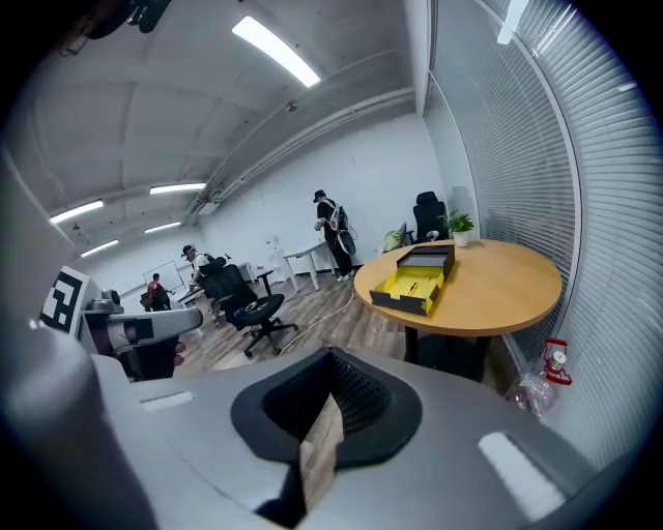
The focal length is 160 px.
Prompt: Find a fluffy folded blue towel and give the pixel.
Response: I can't answer that: there isn't a fluffy folded blue towel in the photo.

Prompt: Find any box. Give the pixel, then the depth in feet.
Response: x=420, y=281, 1.9 ft

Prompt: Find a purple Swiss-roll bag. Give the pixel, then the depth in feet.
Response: I don't see any purple Swiss-roll bag in this image.

